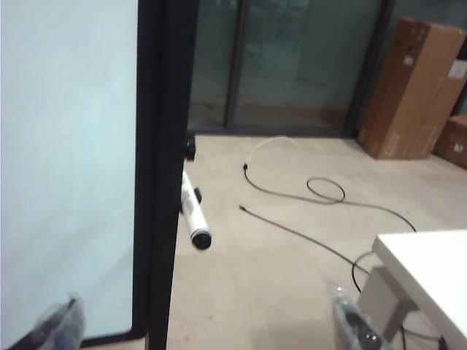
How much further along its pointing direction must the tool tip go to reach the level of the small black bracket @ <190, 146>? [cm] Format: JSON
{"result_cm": 17.7}
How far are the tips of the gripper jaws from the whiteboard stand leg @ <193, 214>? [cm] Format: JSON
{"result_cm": 17.2}
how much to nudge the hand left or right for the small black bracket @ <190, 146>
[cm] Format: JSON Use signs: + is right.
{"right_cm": -3.3}
